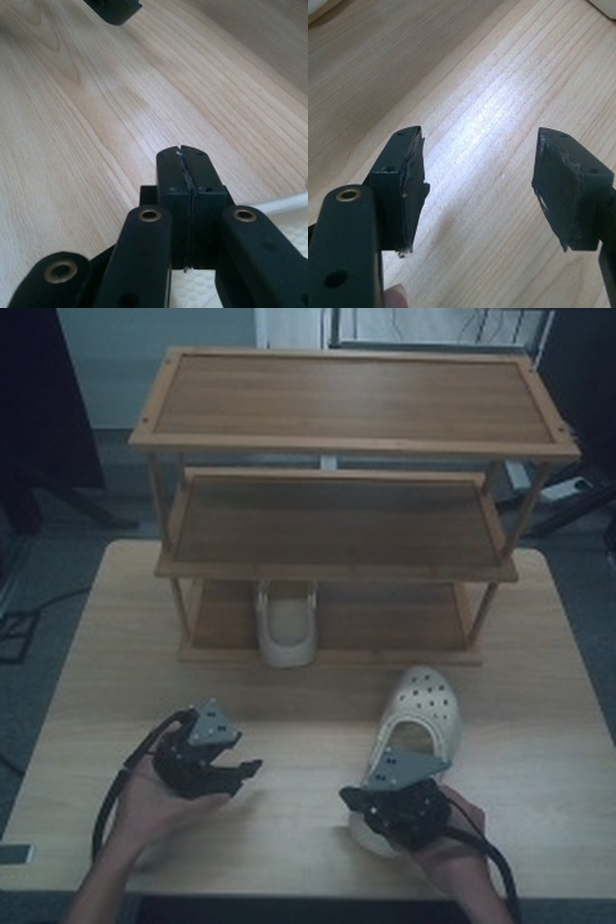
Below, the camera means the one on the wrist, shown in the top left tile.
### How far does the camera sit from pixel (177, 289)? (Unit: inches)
The distance between the camera and pixel (177, 289) comes out to 4.4 inches.

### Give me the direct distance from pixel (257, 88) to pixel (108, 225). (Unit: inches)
distance from pixel (257, 88) to pixel (108, 225) is roughly 5.5 inches

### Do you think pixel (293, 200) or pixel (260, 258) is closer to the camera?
In this photo, of pixel (293, 200) and pixel (260, 258), the one closer to the camera is pixel (260, 258).

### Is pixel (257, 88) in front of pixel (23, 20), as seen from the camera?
yes

